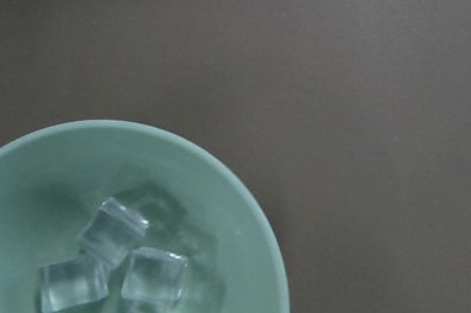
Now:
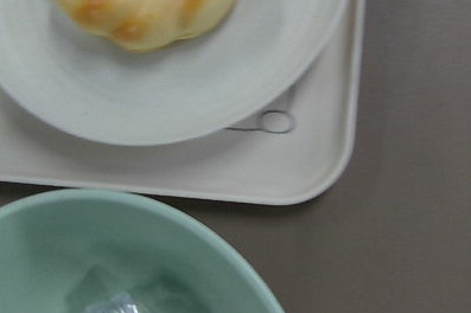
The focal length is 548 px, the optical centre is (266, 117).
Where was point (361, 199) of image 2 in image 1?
out of view
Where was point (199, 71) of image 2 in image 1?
out of view
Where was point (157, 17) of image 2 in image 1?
out of view
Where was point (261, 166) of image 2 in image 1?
out of view
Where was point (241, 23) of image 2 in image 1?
out of view
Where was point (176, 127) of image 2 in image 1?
out of view
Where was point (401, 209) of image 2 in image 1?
out of view
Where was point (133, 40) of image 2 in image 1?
out of view
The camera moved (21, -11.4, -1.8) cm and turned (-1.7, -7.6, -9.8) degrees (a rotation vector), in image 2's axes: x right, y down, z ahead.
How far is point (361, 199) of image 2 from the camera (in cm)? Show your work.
In image 1: out of view, so can't triangulate
Estimated depth: about 27.1 cm
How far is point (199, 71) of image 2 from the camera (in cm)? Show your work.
In image 1: out of view, so can't triangulate
Estimated depth: about 28.4 cm
